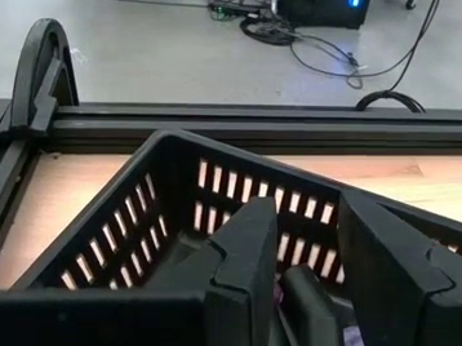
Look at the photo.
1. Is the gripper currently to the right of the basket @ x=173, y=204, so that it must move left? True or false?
true
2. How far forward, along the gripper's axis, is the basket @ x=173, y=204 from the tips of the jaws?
0.07 m
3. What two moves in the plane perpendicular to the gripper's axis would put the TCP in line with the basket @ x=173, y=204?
left by 0.05 m; down by 0.04 m
